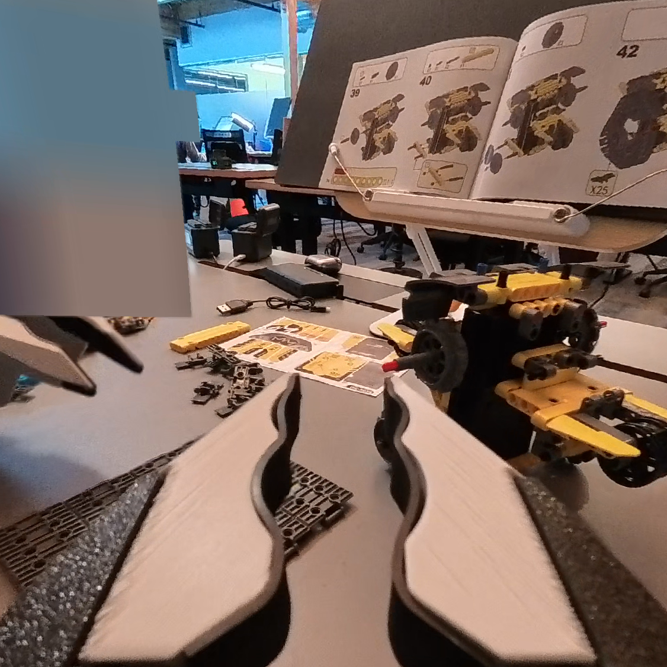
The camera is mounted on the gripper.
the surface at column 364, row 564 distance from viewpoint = 22.2 cm
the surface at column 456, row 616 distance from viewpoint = 6.1 cm
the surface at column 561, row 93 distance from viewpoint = 39.1 cm
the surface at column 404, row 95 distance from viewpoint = 50.4 cm
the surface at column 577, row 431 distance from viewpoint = 21.0 cm
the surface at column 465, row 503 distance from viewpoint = 8.3 cm
